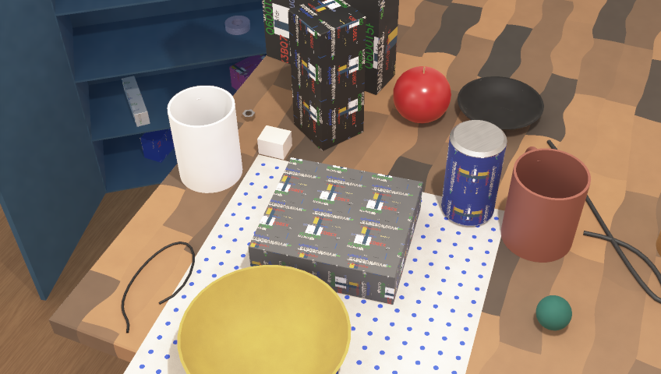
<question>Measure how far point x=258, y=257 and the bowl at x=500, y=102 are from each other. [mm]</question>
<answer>Roughly 460 millimeters.</answer>
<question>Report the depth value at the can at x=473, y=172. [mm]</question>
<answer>About 921 millimeters.</answer>
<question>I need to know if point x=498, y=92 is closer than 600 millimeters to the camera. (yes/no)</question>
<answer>No.</answer>
